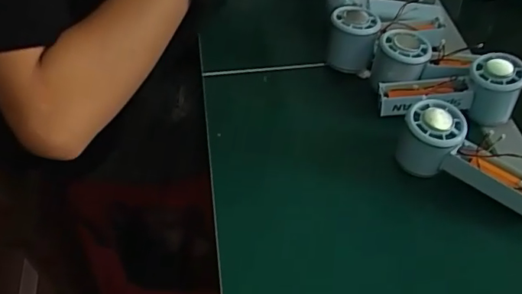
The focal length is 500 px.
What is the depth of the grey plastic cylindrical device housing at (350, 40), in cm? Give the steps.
Endpoints: (353, 6), (353, 74)
Real span ≈ 8.0 cm
Span in pixels = 74 − 6 = 68 px
Distance from the camera = focal length × real span / span in pixels = 500 × 8.0 / 68 = 58.8 cm
